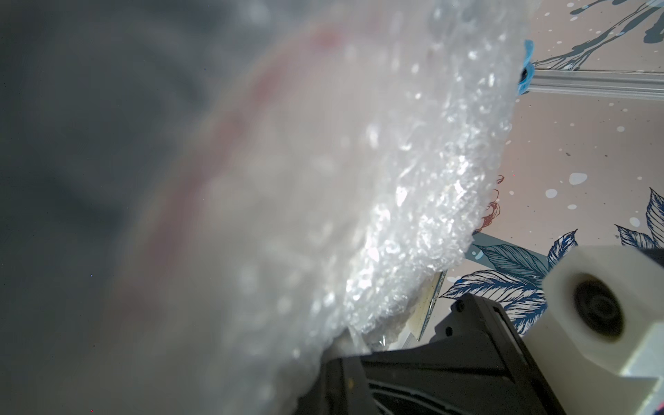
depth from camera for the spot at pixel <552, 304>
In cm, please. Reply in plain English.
10.5 centimeters from the camera.

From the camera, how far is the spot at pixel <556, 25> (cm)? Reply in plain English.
Roughly 51.0 centimeters from the viewpoint.

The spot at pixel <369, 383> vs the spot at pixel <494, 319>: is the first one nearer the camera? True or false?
True.

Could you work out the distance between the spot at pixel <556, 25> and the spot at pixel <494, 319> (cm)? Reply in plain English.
roughly 69.1 centimeters

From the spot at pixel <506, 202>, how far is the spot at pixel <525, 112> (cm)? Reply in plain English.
Looks like 25.2 centimeters.

